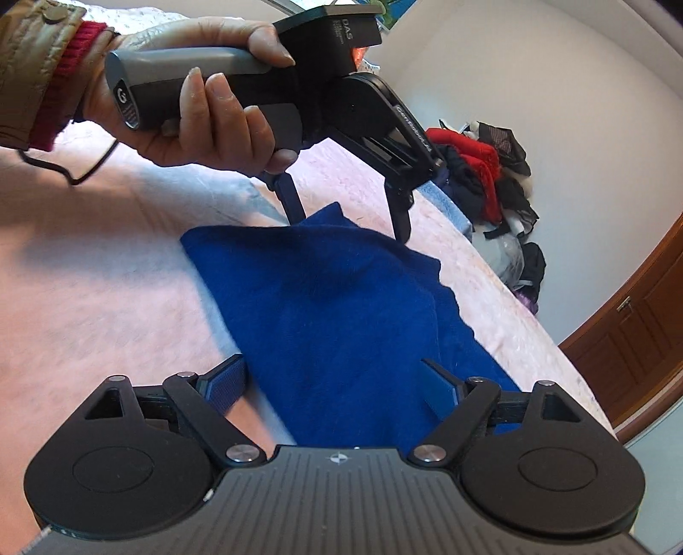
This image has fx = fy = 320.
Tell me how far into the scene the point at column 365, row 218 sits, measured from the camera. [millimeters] Around 433 mm.
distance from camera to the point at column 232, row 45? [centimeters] Somewhere near 15.2 cm.
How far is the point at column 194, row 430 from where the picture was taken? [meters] It's 0.064 m away.
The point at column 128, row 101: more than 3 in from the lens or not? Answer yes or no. Yes
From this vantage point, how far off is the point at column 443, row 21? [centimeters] The depth is 214.8 cm.
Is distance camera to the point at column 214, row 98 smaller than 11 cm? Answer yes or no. No
